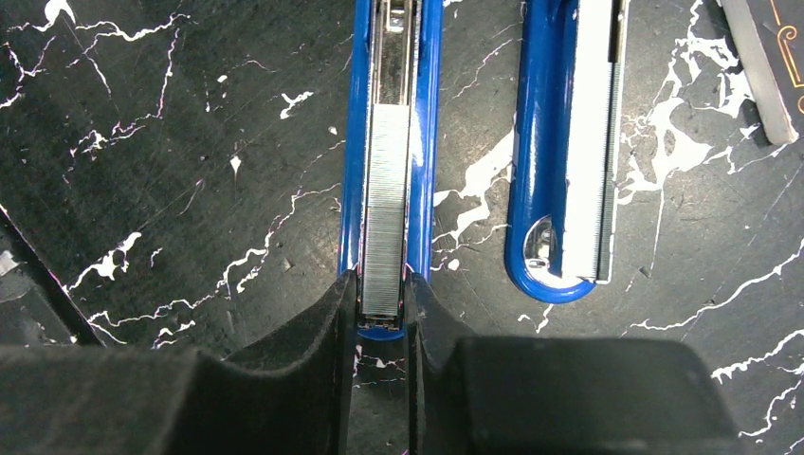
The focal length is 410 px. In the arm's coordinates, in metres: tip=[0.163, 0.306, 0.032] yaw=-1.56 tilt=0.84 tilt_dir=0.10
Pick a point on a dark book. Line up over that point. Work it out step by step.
Dark book: at (766, 21)
Going straight down, the gripper lands at: (381, 280)
Gap right in the image ≈ 0.134 m
Gap up in the image ≈ 0.091 m
Image right, in the arm's axes = (cos(yaw), sin(yaw)) = (cos(-1.56), sin(-1.56)) = (0.011, -1.000)
Image up, in the arm's axes = (-sin(yaw), cos(yaw)) = (1.000, 0.011)
Move = gap right · image right + gap up · image up = 0.134 · (0.011, -1.000) + 0.091 · (1.000, 0.011) = (0.092, -0.133) m
New position = tip + move = (0.163, 0.306) + (0.092, -0.133) = (0.255, 0.173) m
Distance to move = √(0.092² + (-0.133)²) = 0.162 m
Lined up before the move (within 0.02 m)? 0.162 ≥ 0.02, so no
